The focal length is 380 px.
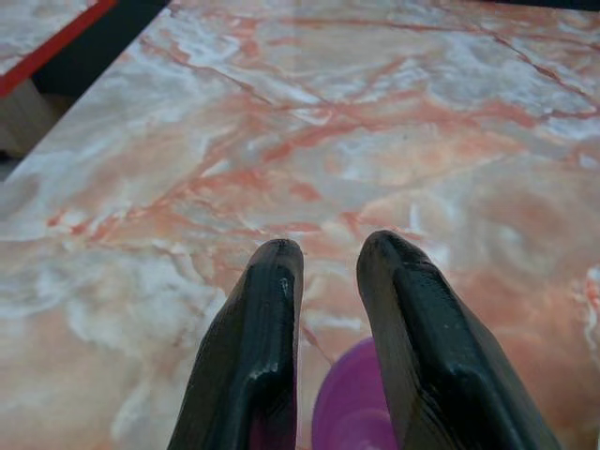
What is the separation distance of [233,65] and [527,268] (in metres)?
0.387

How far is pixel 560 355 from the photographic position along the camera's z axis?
0.770 ft

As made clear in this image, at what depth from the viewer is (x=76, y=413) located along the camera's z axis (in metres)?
0.201

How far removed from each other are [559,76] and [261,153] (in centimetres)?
40.9

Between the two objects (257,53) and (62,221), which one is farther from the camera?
(257,53)

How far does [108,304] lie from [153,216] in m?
0.078

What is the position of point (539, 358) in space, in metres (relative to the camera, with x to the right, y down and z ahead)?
(0.146, 0.084, 0.233)

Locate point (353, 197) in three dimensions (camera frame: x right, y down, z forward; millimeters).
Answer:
(42, -22, 319)

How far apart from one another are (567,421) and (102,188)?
1.175 ft

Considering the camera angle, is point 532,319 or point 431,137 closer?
point 532,319

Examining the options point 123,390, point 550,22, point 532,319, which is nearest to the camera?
point 123,390

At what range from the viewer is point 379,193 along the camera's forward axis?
32.3 cm

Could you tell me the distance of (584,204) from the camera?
0.325 metres

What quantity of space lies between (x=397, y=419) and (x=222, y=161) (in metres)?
0.299

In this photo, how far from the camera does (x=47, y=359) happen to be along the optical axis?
21.8 cm

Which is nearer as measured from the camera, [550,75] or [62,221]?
[62,221]

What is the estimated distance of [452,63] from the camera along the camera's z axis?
1.620 feet

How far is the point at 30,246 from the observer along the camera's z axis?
10.64 inches

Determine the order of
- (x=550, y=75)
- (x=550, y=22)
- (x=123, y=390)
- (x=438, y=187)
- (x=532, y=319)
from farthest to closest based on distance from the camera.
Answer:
(x=550, y=22)
(x=550, y=75)
(x=438, y=187)
(x=532, y=319)
(x=123, y=390)

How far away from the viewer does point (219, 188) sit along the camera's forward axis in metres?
0.320

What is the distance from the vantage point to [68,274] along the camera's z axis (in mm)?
257

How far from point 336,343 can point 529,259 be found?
16.5 cm

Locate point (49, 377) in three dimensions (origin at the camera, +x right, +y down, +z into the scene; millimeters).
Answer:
(-143, 87, 212)
